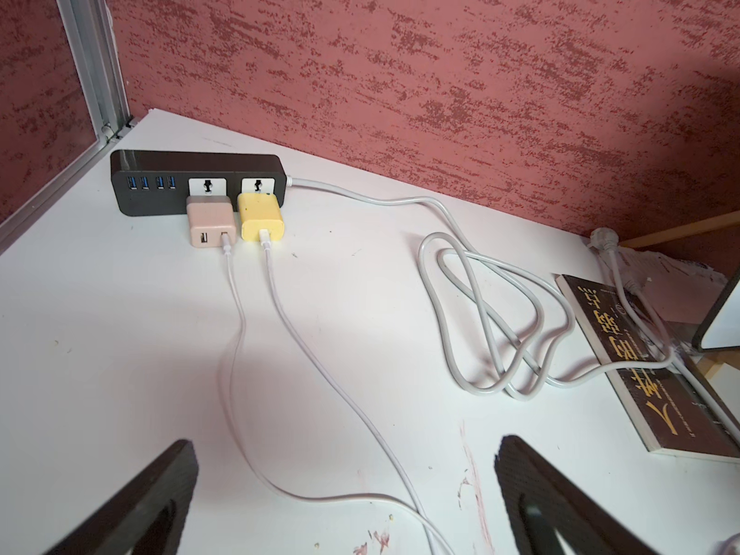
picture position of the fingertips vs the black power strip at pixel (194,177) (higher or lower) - Lower
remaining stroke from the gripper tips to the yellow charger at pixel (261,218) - 238 mm
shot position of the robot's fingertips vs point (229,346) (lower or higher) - Lower
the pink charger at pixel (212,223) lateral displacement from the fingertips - Left by 125 mm
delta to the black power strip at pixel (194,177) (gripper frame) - Left by 145 mm; up by 32 mm; forward by 241 mm
